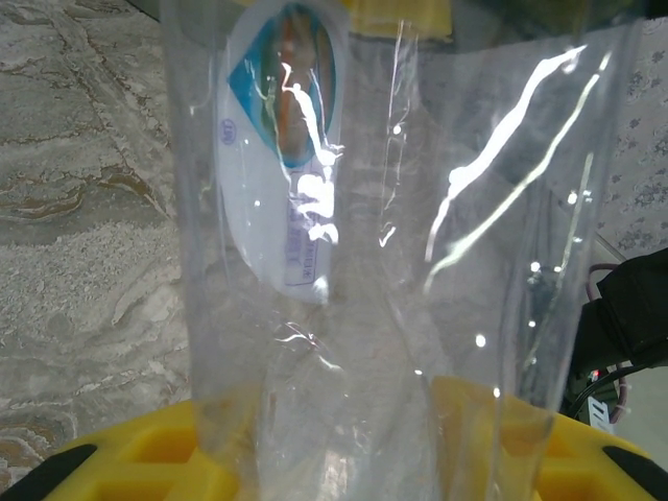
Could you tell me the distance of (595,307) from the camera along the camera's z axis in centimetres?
38.2

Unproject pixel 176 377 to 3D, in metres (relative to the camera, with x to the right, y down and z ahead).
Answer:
(-0.089, 0.069, 0.223)

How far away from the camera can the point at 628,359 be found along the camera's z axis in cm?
36.5

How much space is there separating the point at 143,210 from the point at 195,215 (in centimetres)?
3.3

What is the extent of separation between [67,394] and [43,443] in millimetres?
22

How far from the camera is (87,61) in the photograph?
295 millimetres

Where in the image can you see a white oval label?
(259,198)

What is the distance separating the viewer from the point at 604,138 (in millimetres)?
563

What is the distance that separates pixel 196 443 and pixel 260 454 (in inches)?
0.50

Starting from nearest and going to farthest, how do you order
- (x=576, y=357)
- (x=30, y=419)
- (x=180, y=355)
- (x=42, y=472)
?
(x=42, y=472) < (x=30, y=419) < (x=180, y=355) < (x=576, y=357)

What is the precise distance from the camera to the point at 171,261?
0.834 ft

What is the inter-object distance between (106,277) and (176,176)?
0.090 m

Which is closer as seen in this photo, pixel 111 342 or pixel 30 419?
pixel 30 419

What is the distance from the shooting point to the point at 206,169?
0.298 meters

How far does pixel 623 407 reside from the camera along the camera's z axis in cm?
45.6

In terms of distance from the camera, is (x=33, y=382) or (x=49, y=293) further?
(x=49, y=293)

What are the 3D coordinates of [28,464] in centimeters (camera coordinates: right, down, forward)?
(-13.3, 9.2, 17.4)

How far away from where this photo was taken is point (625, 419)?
45.5cm
